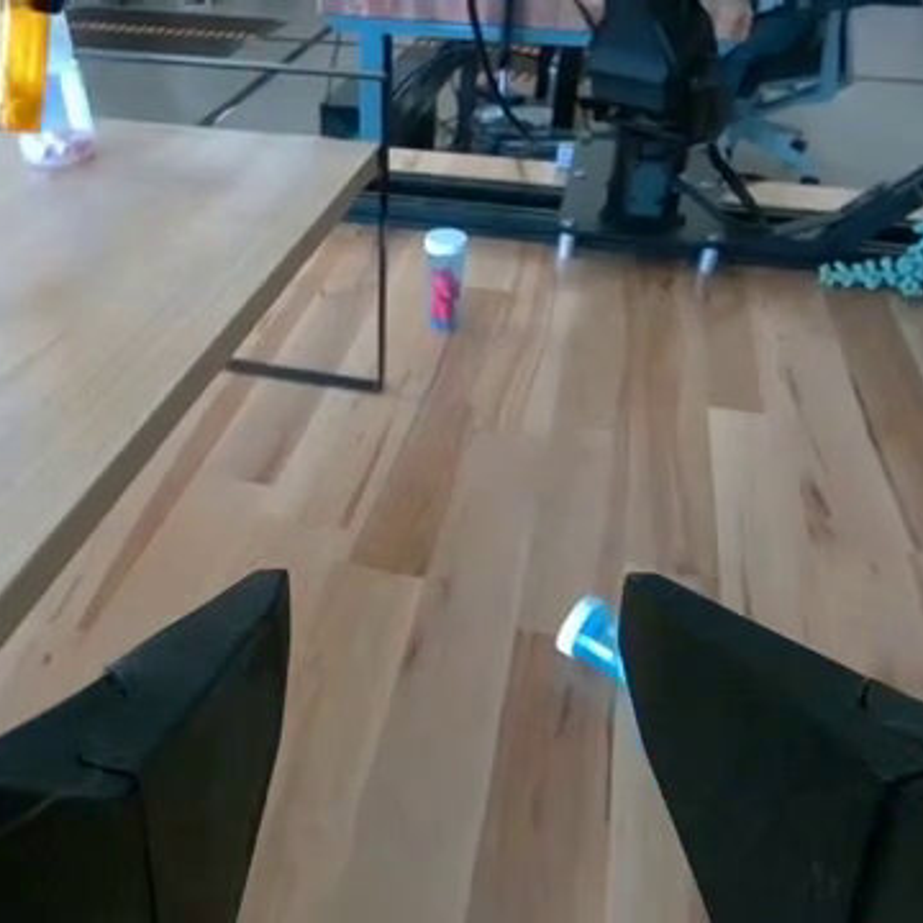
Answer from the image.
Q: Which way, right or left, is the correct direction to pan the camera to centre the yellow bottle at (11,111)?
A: left
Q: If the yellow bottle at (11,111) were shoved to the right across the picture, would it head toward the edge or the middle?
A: the middle
